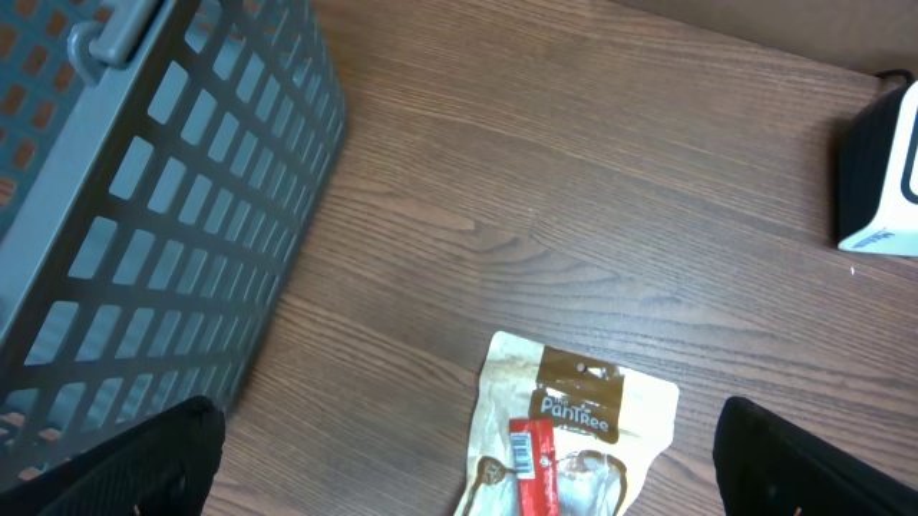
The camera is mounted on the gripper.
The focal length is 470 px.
* **forward distance from the gripper tips along the gripper's pointing direction to the grey lattice basket @ (151, 242):** 0.126 meters
* **the tan snack pouch @ (575, 414) distance along gripper axis:** 0.200 meters
